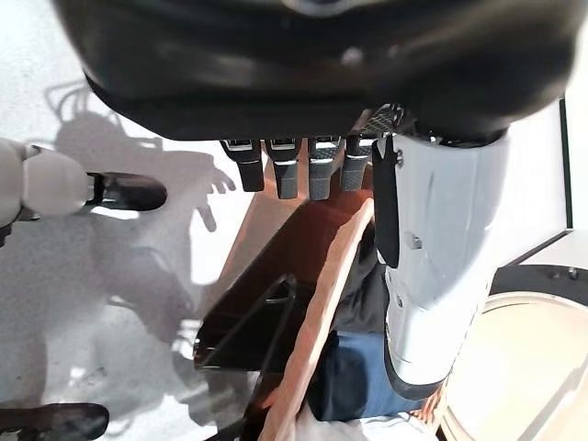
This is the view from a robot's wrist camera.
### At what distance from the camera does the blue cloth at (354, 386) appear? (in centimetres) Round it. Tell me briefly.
It's roughly 31 centimetres from the lens.

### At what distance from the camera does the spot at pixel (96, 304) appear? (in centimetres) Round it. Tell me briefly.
It's roughly 49 centimetres from the lens.

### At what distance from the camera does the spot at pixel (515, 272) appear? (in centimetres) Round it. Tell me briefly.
It's roughly 47 centimetres from the lens.

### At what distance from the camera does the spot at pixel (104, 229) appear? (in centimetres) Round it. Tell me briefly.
It's roughly 49 centimetres from the lens.

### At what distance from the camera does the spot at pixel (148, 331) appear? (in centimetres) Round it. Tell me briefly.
It's roughly 53 centimetres from the lens.

